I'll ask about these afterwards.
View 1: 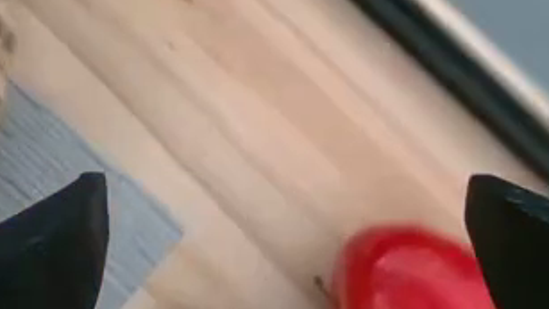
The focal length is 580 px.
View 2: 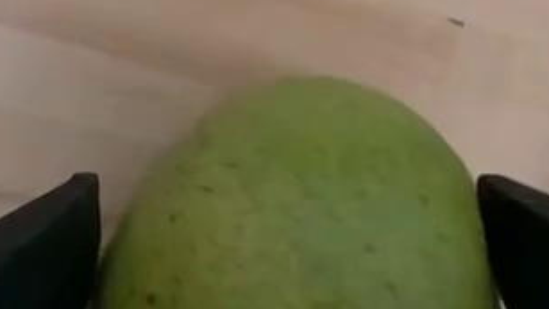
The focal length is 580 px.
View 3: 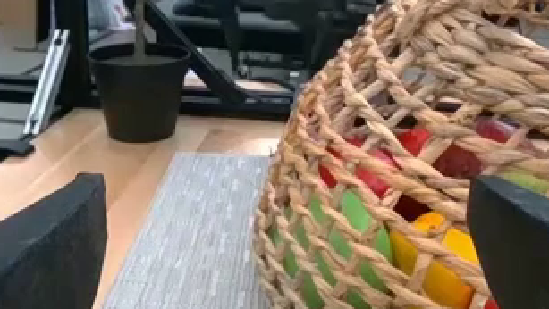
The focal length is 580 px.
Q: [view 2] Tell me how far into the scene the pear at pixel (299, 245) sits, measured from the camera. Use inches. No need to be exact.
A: 3
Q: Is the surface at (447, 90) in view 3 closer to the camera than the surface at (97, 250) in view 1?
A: no
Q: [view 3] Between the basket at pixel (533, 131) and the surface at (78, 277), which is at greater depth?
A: basket at pixel (533, 131)
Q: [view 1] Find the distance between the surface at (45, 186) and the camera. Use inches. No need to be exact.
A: 12
